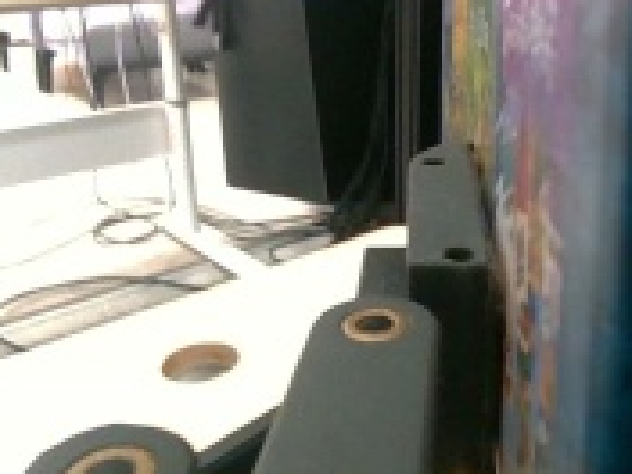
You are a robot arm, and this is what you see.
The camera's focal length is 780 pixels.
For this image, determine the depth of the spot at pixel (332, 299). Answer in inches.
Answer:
about 22.8 inches
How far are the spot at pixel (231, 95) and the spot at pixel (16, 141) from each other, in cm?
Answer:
about 53.3 centimetres
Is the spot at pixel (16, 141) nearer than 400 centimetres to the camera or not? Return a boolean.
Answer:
true
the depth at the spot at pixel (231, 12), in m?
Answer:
about 1.969 metres
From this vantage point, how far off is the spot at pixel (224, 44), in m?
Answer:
about 2.046 metres
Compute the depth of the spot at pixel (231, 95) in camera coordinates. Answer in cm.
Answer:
about 212.5 centimetres
